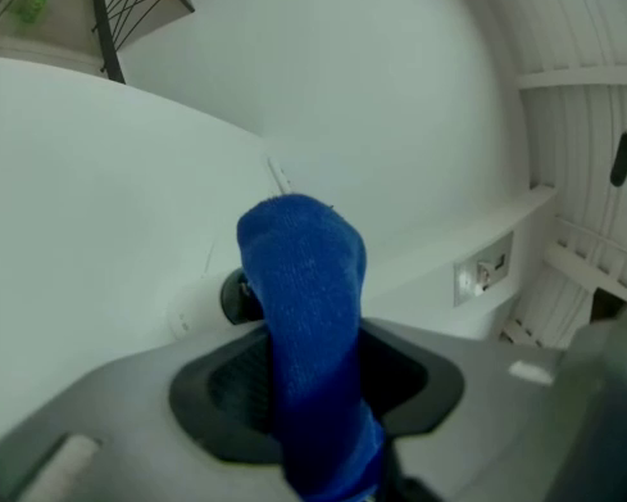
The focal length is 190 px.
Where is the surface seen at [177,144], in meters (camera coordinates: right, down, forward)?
(-0.216, -0.163, 0.235)

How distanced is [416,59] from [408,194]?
80.5 cm

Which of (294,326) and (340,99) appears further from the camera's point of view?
(340,99)

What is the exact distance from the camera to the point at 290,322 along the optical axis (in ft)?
0.291

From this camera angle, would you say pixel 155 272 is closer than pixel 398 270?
Yes

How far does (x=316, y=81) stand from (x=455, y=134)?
0.898 m

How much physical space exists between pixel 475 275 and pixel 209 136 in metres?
1.691

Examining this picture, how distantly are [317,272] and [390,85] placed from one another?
1.201 metres

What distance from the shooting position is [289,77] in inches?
29.34

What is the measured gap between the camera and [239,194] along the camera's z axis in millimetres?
413

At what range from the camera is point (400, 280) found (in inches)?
45.81

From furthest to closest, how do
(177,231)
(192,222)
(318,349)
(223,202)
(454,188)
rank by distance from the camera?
(454,188)
(223,202)
(192,222)
(177,231)
(318,349)

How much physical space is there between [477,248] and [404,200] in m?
0.608

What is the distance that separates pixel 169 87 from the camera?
684mm

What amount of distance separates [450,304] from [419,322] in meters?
0.272

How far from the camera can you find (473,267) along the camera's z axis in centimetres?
114.8

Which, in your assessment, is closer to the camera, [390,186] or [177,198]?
[177,198]

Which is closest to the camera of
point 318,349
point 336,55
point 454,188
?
point 318,349

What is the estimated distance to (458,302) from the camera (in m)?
1.305

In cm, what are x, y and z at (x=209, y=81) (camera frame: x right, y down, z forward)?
(-55.1, -88.5, 70.7)

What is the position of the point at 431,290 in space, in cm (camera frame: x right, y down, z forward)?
(79.4, 28.3, 120.4)

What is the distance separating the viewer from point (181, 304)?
6.53 inches

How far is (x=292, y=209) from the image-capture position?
0.097m
